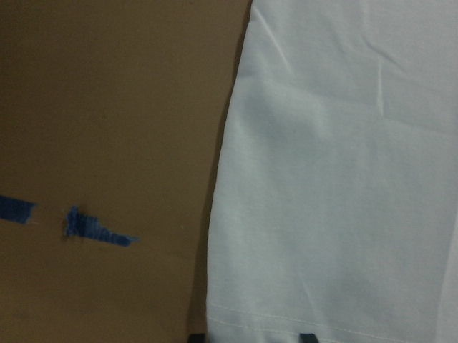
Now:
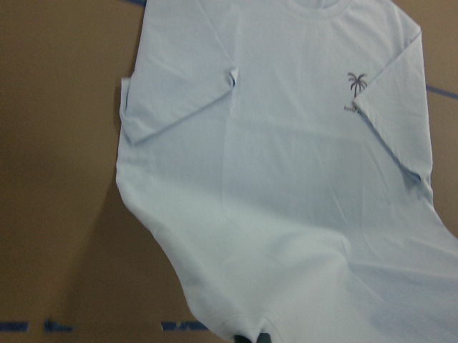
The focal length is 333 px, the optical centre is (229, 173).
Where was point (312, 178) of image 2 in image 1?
out of view
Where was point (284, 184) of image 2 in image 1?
out of view
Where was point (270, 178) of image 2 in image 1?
out of view
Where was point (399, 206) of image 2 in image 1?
out of view
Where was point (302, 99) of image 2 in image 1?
out of view
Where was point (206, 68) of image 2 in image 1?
out of view
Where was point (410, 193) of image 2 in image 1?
out of view
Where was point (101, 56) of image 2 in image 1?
out of view
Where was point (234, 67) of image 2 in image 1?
out of view
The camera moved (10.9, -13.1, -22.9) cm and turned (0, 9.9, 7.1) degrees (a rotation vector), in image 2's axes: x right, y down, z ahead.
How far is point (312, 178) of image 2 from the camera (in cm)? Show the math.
Same point in image 1: out of view, so can't triangulate
Depth ≈ 50.1 cm
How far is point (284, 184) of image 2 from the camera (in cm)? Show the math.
Same point in image 1: out of view, so can't triangulate
Depth ≈ 48.4 cm
